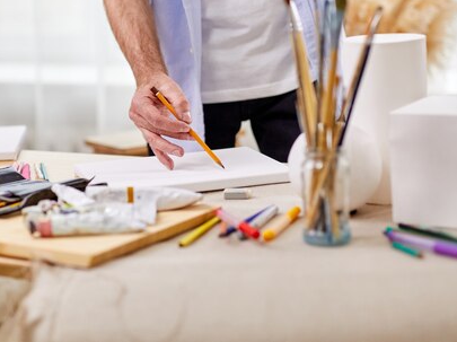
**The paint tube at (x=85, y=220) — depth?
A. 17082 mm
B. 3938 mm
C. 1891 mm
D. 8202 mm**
C. 1891 mm

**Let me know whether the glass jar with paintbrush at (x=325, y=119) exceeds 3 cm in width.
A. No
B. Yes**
B. Yes

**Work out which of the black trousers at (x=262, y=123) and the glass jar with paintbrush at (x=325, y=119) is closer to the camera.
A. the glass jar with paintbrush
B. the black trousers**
A. the glass jar with paintbrush

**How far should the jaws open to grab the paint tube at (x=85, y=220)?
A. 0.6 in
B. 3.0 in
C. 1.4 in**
C. 1.4 in

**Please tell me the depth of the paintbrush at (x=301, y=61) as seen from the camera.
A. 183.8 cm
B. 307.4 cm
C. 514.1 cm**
A. 183.8 cm

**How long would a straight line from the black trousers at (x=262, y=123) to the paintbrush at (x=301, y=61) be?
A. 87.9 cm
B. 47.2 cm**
A. 87.9 cm

